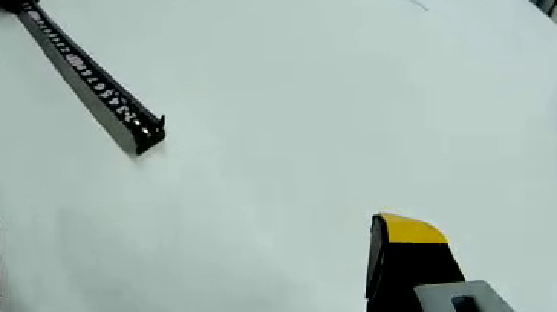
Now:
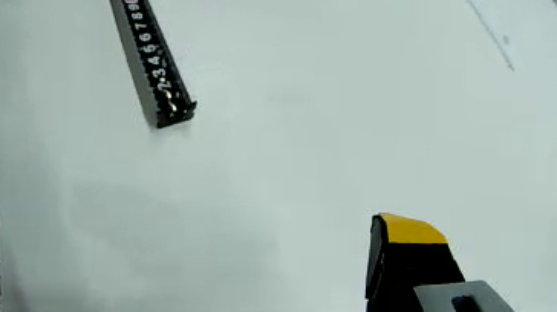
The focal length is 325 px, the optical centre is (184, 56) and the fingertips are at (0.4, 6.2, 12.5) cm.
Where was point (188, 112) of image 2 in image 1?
[160, 130]
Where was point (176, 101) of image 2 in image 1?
[146, 126]
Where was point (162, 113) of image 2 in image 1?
[139, 140]
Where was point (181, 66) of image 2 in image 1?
[138, 101]
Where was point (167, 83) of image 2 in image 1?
[133, 114]
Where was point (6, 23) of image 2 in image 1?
out of view
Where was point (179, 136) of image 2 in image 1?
[158, 157]
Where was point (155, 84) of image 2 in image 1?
[123, 119]
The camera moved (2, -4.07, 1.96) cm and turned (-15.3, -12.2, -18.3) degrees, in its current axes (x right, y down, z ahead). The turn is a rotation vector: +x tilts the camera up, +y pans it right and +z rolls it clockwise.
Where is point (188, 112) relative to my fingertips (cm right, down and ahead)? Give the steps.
Same point in image 1: (160, 130)
Lens distortion: small
With the camera's turn undone = (160, 130) rotated by (15.3, 12.2, 18.3) degrees = (221, 43)
Disparity in y = 43 − 112 = -69 px
Pixels from centre = 43 − 56 = -13 px
Depth = (focal length × move down − pixels from centre × move ahead) ÷ disparity = (325 × (-4.07) − (-13) × 1.96) ÷ (-69) = (-1322.75 − (-25.48)) ÷ (-69) = -1297.27 ÷ (-69) = 18.8 cm
Right of the camera = (x − centre x) × depth ÷ focal length = (188 − 184) × 18.8 ÷ 325 = 0.2 cm
Down from the camera = (y − centre y) × depth ÷ focal length = (112 − 56) × 18.8 ÷ 325 = 3.2 cm
Offset = (right, down, depth) − fingertips = (0.2, 3.2, 18.8) − (0.4, 6.2, 12.5) = (-0.2, -3.0, 6.3) cm
Between the fingers? no
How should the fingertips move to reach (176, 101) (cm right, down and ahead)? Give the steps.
Same point in image 1: (146, 126)
Lens distortion: small
With the camera's turn undone = (146, 126) rotated by (15.3, 12.2, 18.3) degrees = (209, 35)
Disparity in y = 35 − 101 = -66 px
Pixels from centre = 35 − 56 = -21 px
Depth = (focal length × move down − pixels from centre × move ahead) ÷ disparity = (325 × (-4.07) − (-21) × 1.96) ÷ (-66) = (-1322.75 − (-41.16)) ÷ (-66) = -1281.59 ÷ (-66) = 19.4 cm
Right of the camera = (x − centre x) × depth ÷ focal length = (176 − 184) × 19.4 ÷ 325 = -0.5 cm
Down from the camera = (y − centre y) × depth ÷ focal length = (101 − 56) × 19.4 ÷ 325 = 2.7 cm
Offset = (right, down, depth) − fingertips = (-0.5, 2.7, 19.4) − (0.4, 6.2, 12.5) = (-0.9, -3.5, 6.9) cm
Between the fingers? no
